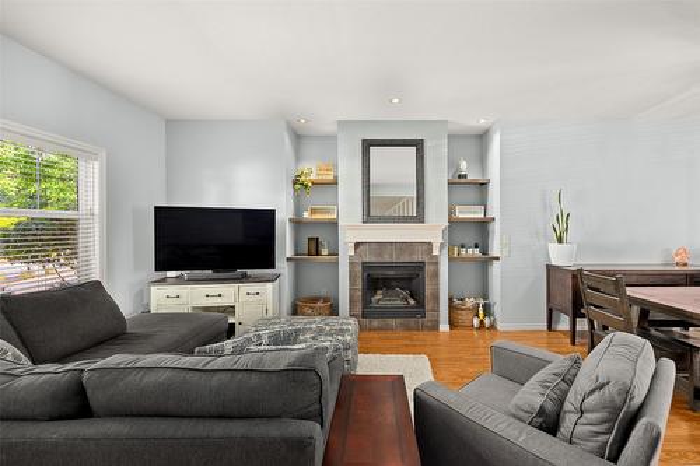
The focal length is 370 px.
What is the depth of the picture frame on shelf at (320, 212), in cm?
497.7
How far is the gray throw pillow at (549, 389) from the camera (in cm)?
130.7
